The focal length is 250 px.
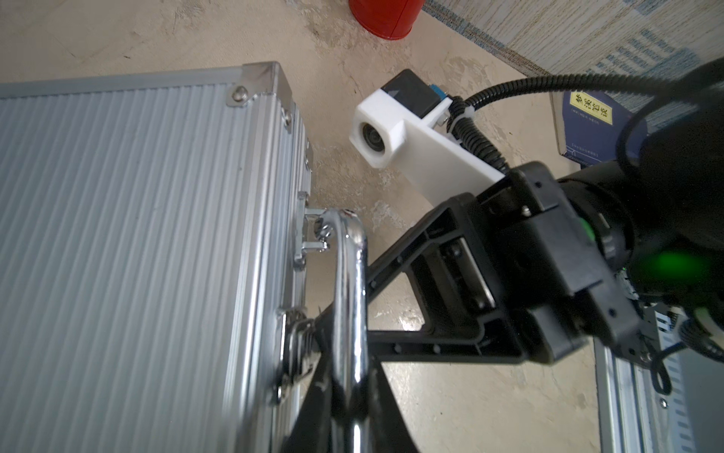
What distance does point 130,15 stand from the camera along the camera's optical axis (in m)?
0.220

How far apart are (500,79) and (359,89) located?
0.233 meters

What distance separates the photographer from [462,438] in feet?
0.704

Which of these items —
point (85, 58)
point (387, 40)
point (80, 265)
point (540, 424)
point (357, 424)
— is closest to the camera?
point (357, 424)

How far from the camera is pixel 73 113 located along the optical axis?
11.0cm

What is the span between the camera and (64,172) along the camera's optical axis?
10.1cm

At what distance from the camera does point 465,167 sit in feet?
0.416

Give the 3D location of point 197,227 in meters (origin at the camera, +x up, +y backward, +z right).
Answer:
(-0.002, -0.091, -0.055)

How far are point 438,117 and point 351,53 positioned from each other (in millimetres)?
199

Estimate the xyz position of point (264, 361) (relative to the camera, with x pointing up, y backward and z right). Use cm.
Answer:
(-4.2, -8.2, -2.8)

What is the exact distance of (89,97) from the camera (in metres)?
0.112

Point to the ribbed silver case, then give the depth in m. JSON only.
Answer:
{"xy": [117, 235], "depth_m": 0.092}

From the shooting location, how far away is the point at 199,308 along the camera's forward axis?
0.272 ft

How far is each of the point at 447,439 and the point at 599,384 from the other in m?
0.199

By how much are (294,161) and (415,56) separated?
289 millimetres

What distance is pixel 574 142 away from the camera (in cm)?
36.3

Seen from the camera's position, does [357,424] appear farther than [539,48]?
No

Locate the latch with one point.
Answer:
[297,337]

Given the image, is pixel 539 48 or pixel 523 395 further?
pixel 539 48
